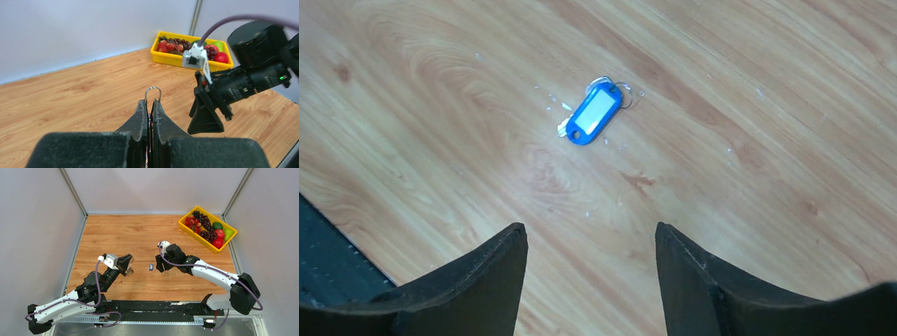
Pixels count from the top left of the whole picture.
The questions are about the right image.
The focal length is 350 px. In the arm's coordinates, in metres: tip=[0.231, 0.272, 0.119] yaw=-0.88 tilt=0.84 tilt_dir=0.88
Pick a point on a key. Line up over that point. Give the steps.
Key: pixel (595, 113)
Going straight down, the gripper lands at: (613, 208)
Error right in the image ≈ -0.011 m
Error up in the image ≈ 0.067 m
Image right, in the arm's axes = (cos(yaw), sin(yaw)) = (cos(-0.88), sin(-0.88)) = (0.637, -0.771)
Image up, in the arm's axes = (-sin(yaw), cos(yaw)) = (0.771, 0.637)
Move = error right × image right + error up × image up = -0.011 × (0.637, -0.771) + 0.067 × (0.771, 0.637) = (0.045, 0.051) m
Goal = tip + move = (0.231, 0.272) + (0.045, 0.051) = (0.276, 0.323) m
Length of the move = √(0.045² + 0.051²) = 0.068 m
Lined up before moving (within 0.02 m)? 0.068 ≥ 0.02, so no
